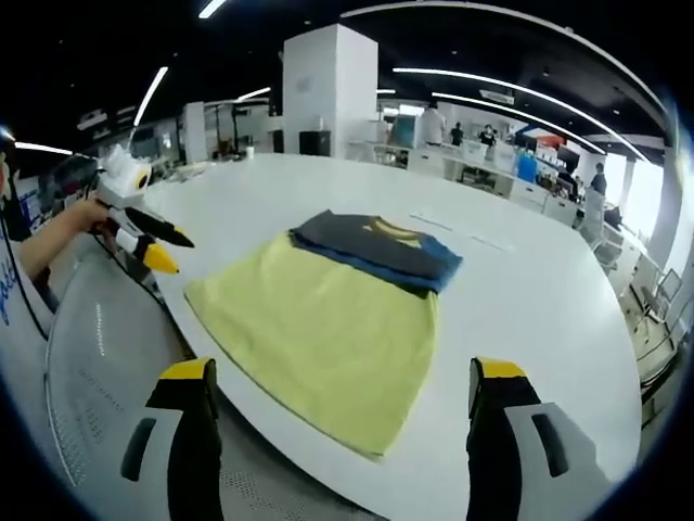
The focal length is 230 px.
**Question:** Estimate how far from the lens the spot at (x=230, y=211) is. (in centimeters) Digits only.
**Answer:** 61.6

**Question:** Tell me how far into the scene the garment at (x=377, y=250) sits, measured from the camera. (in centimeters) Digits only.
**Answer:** 43.4

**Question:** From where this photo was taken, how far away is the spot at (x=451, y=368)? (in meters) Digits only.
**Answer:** 0.229

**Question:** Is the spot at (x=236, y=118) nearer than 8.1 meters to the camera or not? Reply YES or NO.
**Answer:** YES

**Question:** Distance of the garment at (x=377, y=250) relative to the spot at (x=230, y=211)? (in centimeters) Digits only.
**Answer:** 45.8

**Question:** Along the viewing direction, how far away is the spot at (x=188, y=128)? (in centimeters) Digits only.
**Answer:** 444.9

